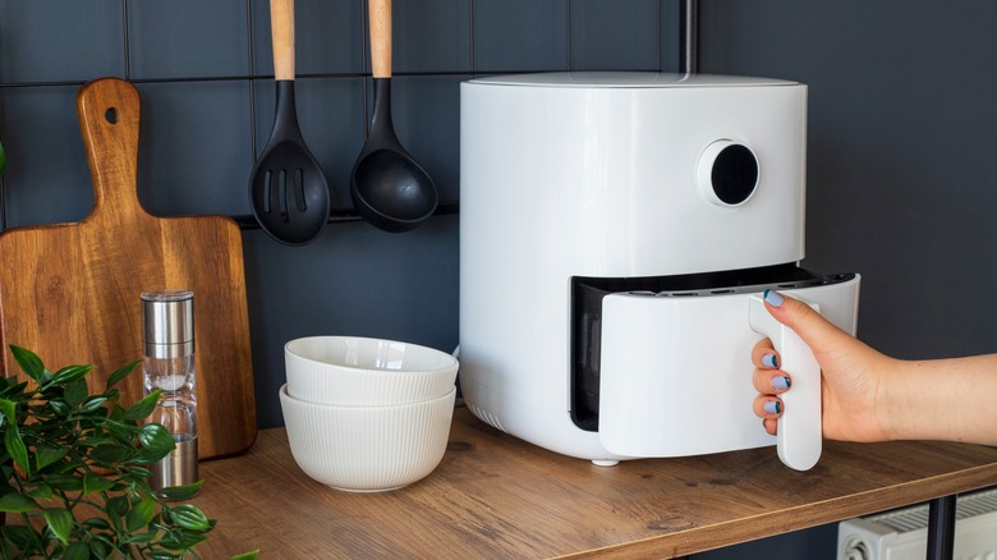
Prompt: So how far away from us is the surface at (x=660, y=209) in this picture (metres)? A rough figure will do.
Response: Around 1.31 metres.

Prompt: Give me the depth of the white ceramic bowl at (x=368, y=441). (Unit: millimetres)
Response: Around 1299 millimetres.

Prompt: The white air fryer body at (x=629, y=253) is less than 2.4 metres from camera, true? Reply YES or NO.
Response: YES.

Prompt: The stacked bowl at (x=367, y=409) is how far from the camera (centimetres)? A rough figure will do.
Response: Around 129 centimetres.

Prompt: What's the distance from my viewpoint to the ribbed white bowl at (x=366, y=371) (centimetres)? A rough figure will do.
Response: Around 129 centimetres.

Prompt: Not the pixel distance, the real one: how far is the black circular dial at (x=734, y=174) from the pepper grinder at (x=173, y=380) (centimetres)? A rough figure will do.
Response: Around 44 centimetres.

